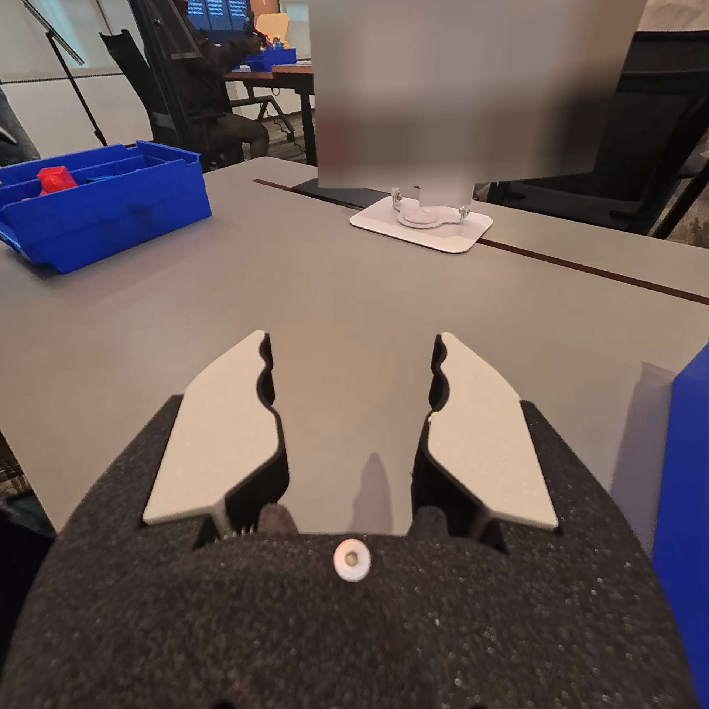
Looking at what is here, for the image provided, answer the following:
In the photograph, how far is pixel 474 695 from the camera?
0.121 feet

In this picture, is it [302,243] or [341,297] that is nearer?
[341,297]

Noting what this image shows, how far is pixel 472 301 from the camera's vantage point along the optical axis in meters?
0.38

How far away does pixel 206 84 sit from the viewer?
1.80 meters

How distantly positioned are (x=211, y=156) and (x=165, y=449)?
2767mm

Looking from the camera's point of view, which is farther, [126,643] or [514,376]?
[514,376]

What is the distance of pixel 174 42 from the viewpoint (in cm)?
146.5

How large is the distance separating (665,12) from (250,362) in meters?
1.36

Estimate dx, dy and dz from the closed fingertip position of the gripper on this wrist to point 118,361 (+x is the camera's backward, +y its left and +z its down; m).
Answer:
(-0.176, 0.254, 0.017)

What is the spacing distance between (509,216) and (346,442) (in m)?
0.54

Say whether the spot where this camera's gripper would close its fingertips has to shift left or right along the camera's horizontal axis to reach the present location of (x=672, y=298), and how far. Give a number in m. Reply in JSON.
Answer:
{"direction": "right", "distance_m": 0.400}

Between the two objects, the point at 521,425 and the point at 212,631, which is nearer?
the point at 212,631

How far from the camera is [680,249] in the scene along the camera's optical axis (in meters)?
0.46

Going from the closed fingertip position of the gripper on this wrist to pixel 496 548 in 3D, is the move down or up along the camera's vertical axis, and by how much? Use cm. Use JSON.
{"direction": "down", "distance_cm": 4.8}

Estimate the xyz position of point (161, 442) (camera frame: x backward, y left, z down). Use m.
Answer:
(-0.073, 0.048, 0.022)

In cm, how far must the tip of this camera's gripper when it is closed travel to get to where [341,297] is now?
25.6

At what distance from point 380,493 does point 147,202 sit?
564 mm

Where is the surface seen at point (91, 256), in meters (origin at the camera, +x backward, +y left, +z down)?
(-0.458, 0.405, -0.151)

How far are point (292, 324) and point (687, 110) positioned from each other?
1.12m

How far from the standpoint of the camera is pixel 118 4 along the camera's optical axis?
11.535 ft

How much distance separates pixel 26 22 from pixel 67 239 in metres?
5.16

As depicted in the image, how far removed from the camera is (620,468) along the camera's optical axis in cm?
23.0

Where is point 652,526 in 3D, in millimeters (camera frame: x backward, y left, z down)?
(-202, -203, 117)

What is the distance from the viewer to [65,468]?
9.39 inches

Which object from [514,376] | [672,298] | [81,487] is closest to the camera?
[81,487]

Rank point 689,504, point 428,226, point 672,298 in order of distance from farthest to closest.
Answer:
point 428,226 → point 672,298 → point 689,504

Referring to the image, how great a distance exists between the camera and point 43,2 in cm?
313.2
